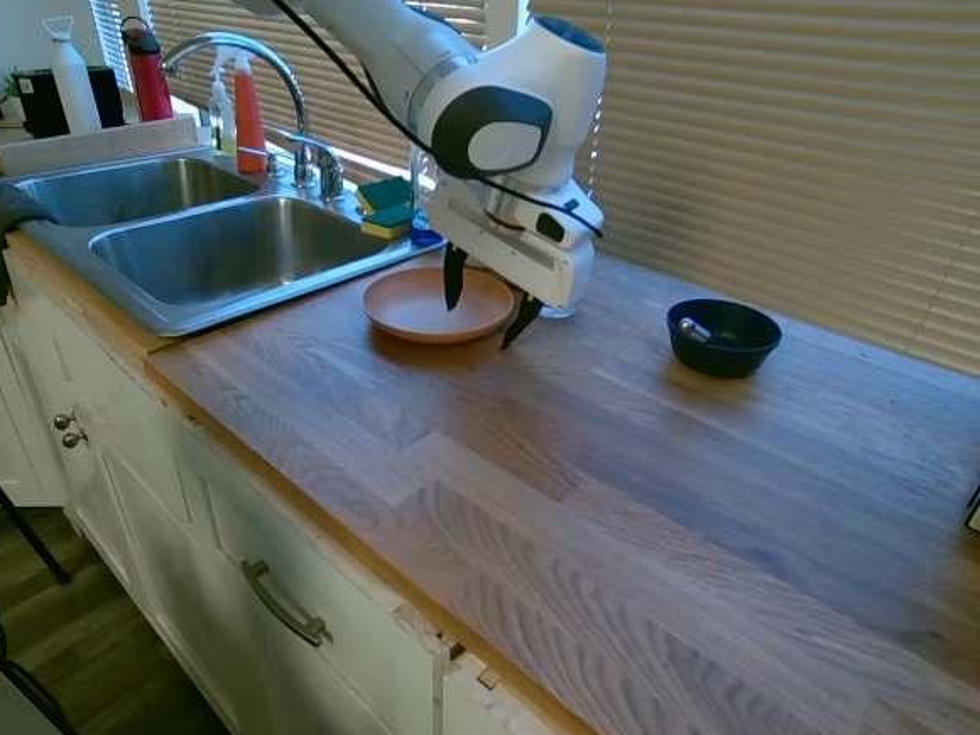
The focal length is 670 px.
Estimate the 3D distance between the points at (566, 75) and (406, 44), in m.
0.141
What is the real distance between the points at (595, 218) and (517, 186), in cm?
8.5
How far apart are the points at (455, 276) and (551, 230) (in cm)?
17.0
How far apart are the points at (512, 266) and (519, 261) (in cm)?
1.1
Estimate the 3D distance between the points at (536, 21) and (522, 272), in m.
0.240
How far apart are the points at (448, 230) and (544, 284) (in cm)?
13.1
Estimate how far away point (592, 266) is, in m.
0.672
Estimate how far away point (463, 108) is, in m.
0.522
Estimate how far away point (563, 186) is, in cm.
63.5
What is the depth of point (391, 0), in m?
0.554
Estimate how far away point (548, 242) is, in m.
0.648
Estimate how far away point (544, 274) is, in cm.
68.1
